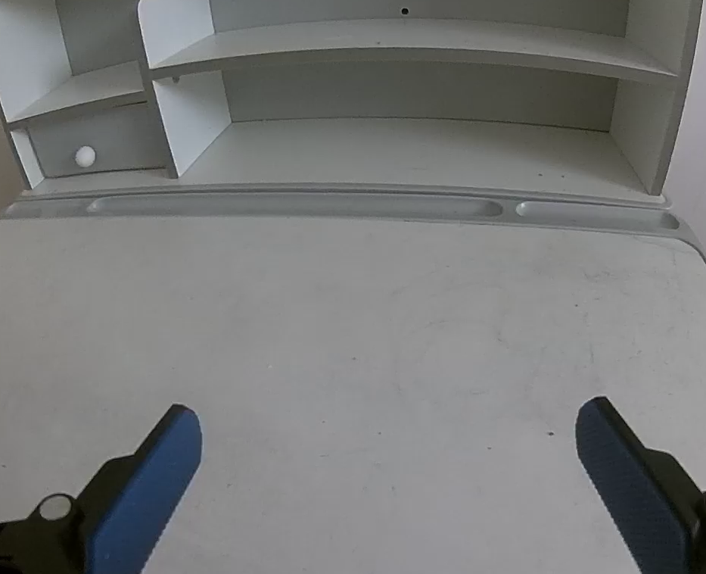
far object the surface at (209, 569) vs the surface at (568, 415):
surface at (568, 415)
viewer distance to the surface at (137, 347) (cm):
27.8
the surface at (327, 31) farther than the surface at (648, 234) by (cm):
7.4
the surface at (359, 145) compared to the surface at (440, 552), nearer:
surface at (440, 552)
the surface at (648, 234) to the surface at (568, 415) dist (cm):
19.5
